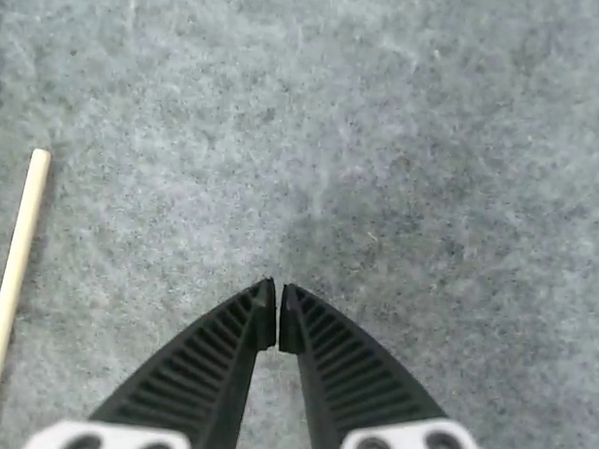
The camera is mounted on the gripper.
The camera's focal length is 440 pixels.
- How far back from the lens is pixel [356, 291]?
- Pixel [356, 291] appears at a camera distance of 149 millimetres.
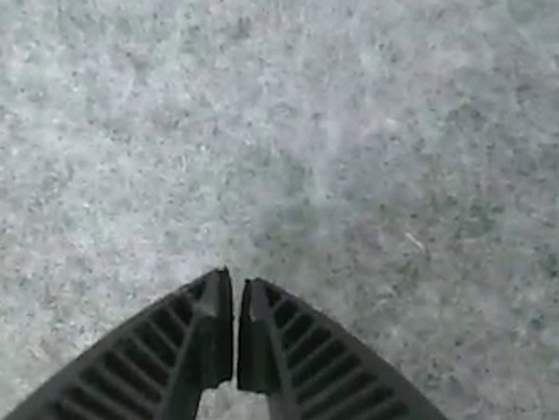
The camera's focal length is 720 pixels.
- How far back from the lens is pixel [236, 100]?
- Pixel [236, 100] appears at a camera distance of 152 millimetres.
